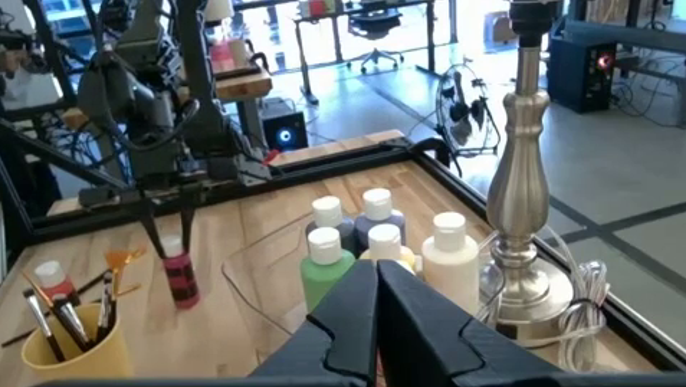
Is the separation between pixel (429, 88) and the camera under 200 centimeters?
no
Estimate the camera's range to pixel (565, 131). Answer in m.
3.091 meters
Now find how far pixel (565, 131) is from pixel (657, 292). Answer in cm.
164.9 centimeters
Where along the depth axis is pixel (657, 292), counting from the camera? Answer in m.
1.667 meters
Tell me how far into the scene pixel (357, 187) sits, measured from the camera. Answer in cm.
85.5 centimeters
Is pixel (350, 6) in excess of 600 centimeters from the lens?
no
